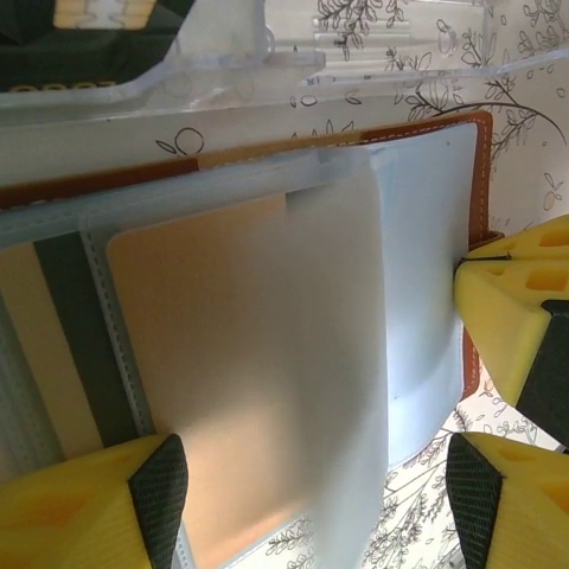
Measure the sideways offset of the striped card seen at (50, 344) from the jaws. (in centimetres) Left 4.4 cm.
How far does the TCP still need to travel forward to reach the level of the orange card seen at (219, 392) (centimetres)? 0.8 cm.
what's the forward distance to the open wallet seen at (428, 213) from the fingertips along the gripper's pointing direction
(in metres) 0.053 m.
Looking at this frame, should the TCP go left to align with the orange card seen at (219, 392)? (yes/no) Yes.
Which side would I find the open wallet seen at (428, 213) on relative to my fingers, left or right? Right.
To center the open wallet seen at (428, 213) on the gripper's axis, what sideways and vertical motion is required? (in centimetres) Right 3.1 cm and up 3.4 cm.
